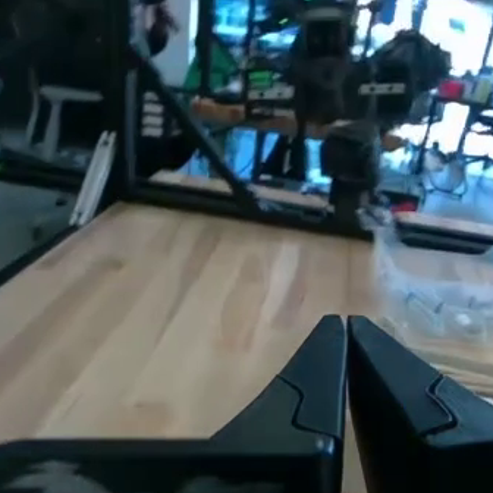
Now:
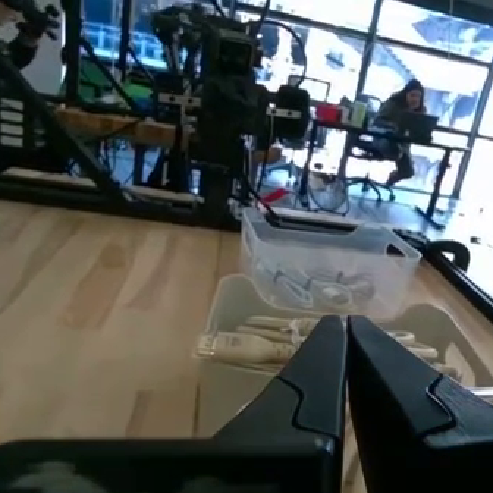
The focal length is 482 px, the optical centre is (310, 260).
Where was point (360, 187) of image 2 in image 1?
[480, 165]
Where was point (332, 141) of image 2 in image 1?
[451, 116]
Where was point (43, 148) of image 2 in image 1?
[177, 137]
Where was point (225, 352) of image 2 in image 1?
hidden
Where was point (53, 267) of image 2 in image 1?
[203, 281]
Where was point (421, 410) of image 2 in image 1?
on the gripper
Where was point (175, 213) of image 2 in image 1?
[306, 221]
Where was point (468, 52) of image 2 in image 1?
out of view
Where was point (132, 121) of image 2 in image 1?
[258, 110]
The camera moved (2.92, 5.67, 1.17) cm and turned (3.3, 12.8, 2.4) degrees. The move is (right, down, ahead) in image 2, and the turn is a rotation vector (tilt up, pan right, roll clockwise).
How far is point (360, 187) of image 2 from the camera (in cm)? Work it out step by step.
Same point in image 1: (480, 165)
Lens distortion: small
With the camera's turn undone = (480, 165) rotated by (-3.3, -12.8, -2.4) degrees = (362, 193)
Parallax in y = 193 - 187 = 6 px, too small to triangulate
Depth by eye ≈ 474.1 cm
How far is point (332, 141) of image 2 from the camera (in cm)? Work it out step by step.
Same point in image 1: (451, 116)
Lens distortion: small
With the camera's turn undone = (451, 116) rotated by (-3.3, -12.8, -2.4) degrees = (333, 147)
Parallax in y = 147 - 141 = 6 px, too small to triangulate
Depth by eye ≈ 424.0 cm
